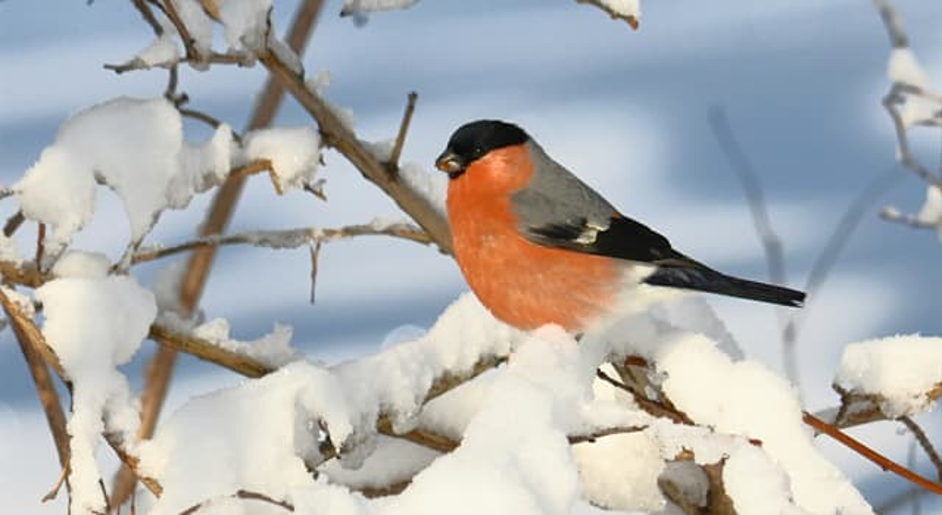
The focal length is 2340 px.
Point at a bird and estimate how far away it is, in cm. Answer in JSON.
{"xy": [557, 237], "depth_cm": 91.6}
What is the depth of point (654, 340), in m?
0.815
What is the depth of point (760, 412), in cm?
75.1
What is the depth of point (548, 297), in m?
0.894
